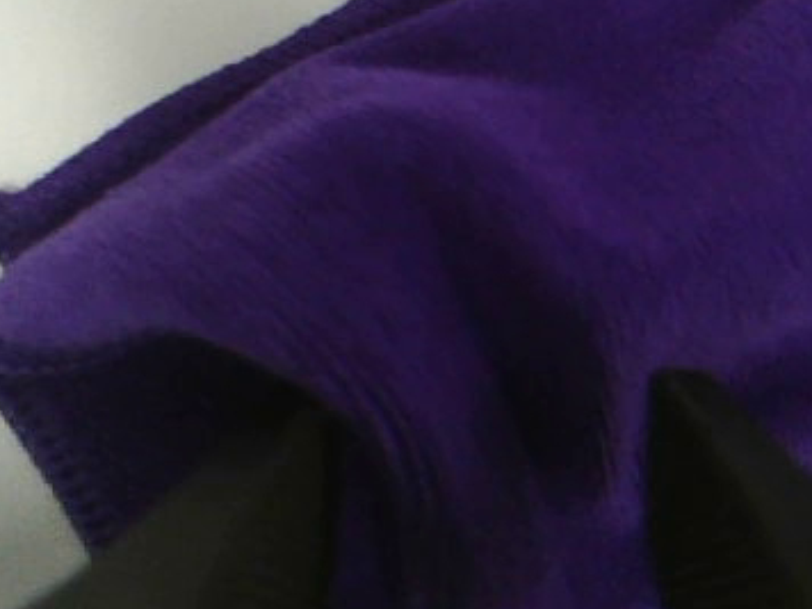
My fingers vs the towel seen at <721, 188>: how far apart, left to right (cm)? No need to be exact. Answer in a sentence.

The lateral offset of the towel seen at <721, 188> from the gripper fingertips is 3 cm right.

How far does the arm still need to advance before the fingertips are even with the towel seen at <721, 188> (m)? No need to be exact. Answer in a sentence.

The approach depth from the fingertips to the towel seen at <721, 188> is about 0.03 m.

